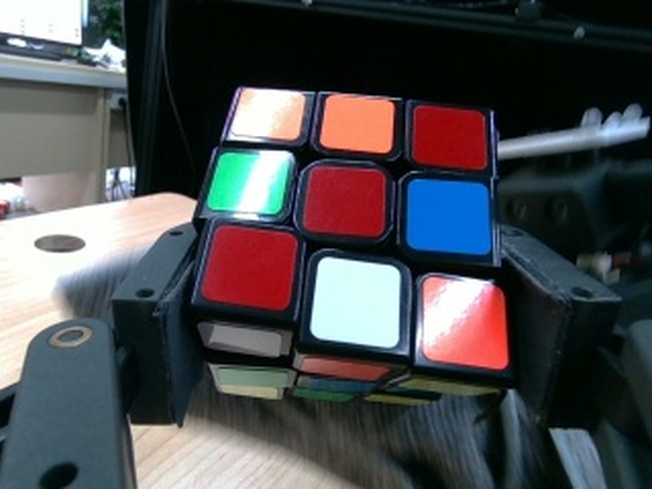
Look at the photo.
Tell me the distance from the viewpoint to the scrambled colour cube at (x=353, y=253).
3.3 inches
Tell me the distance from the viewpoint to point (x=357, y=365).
3.2 inches
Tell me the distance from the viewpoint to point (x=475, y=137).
3.8 inches
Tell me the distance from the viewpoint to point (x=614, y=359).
2.8 inches
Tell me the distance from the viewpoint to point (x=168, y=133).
58.5 inches
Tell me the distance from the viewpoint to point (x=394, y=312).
3.2 inches
